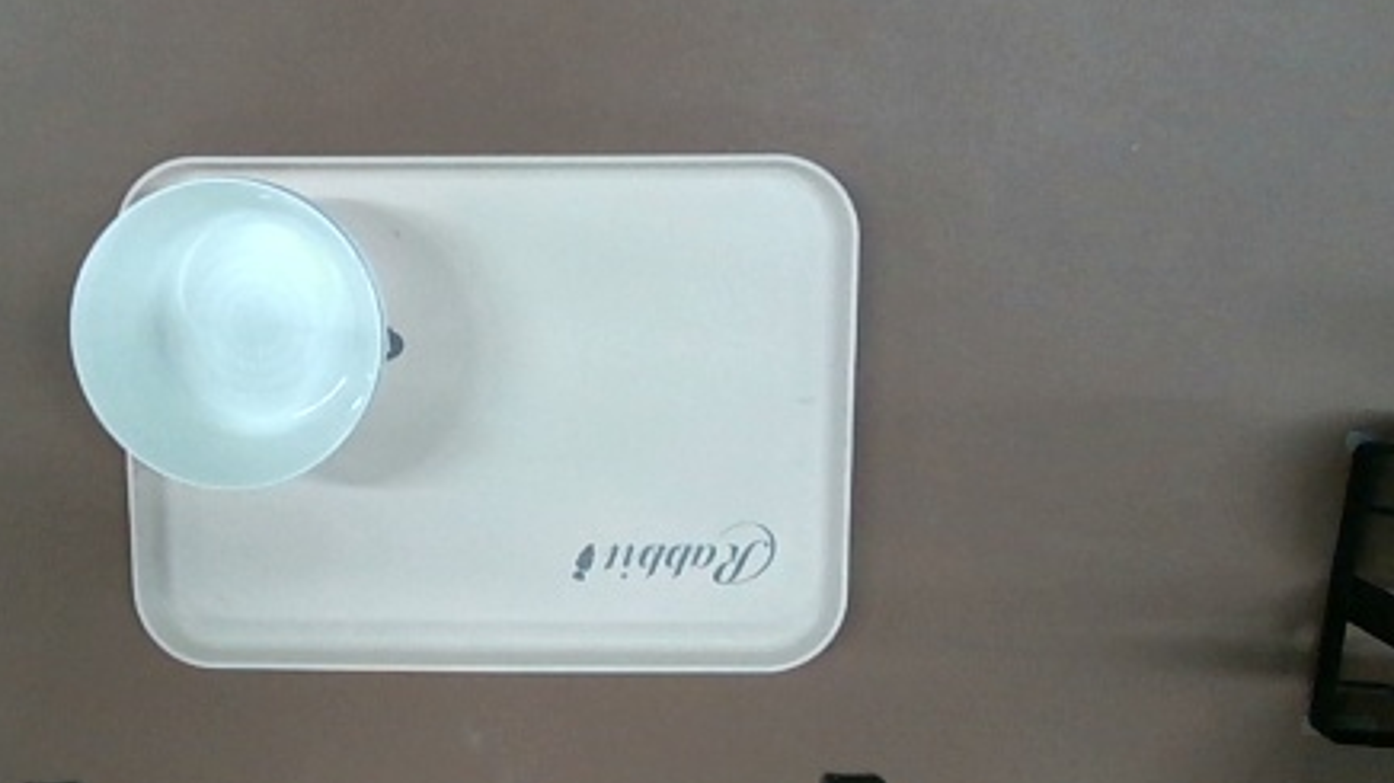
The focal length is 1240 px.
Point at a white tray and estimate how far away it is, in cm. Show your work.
Location: (625, 375)
Opposite edges: (492, 161), (492, 669)
Apparent size = 669 - 161 = 508 px
Physical size ≈ 21.9 cm
Distance = focal length · physical size / apparent size = 1240 · 21.9 / 508 = 53.5 cm
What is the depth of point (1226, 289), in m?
0.51
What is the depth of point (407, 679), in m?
0.54
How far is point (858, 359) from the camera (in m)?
0.52
